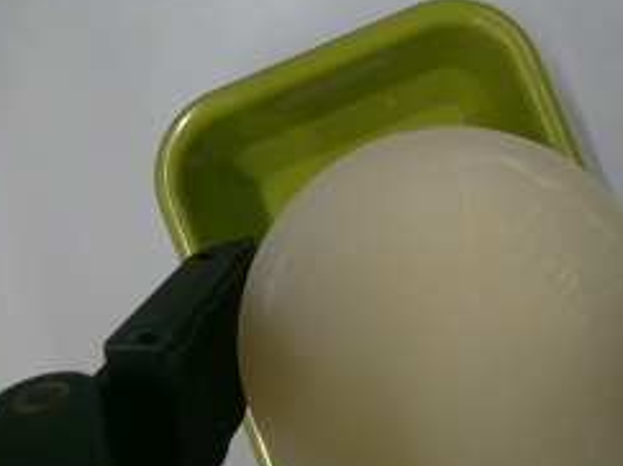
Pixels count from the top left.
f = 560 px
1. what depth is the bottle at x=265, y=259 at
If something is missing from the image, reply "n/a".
n/a
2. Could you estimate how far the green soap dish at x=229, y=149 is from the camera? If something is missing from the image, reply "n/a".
The depth at the green soap dish at x=229, y=149 is 144 mm.
